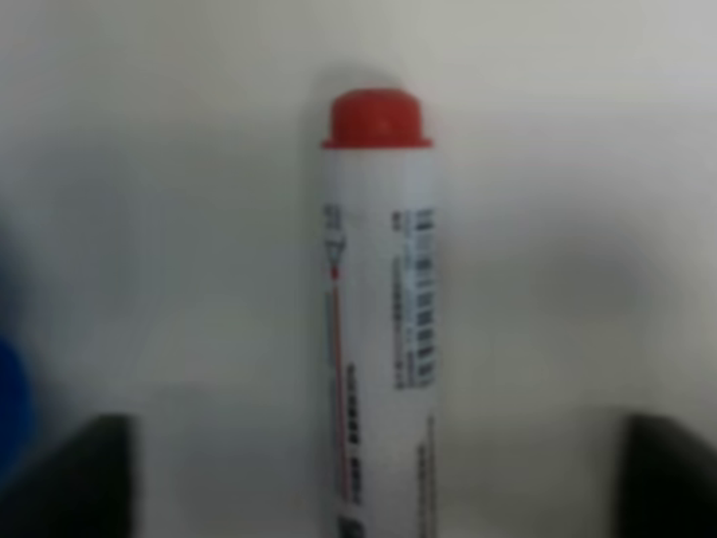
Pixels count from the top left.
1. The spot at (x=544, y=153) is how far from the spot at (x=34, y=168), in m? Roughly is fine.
0.08 m
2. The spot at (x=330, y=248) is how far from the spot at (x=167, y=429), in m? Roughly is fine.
0.05 m
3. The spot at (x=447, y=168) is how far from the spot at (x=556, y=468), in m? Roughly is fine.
0.05 m
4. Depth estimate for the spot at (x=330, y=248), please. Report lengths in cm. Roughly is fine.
11 cm
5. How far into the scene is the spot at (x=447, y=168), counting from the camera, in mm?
116 mm
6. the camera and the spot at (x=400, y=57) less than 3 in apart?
no
